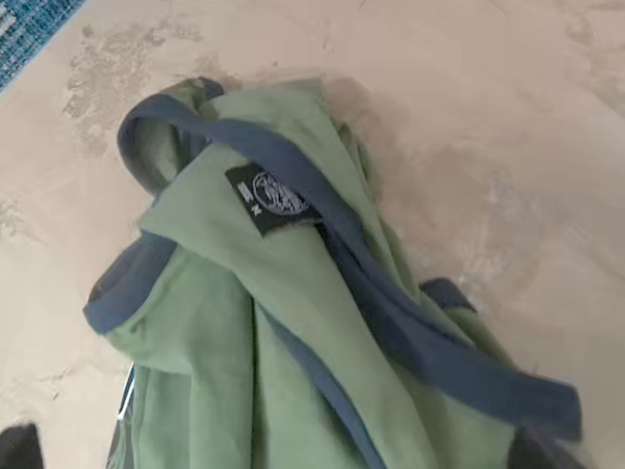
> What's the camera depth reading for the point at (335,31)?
Approximately 34.3 centimeters
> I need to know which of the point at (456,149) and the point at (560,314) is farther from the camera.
The point at (456,149)
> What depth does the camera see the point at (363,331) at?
Approximately 21.1 centimeters
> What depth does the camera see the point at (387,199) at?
Approximately 28.5 centimeters
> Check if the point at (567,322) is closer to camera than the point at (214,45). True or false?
True
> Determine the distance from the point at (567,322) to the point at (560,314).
Approximately 0.4 centimeters
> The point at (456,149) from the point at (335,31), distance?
Approximately 11.7 centimeters
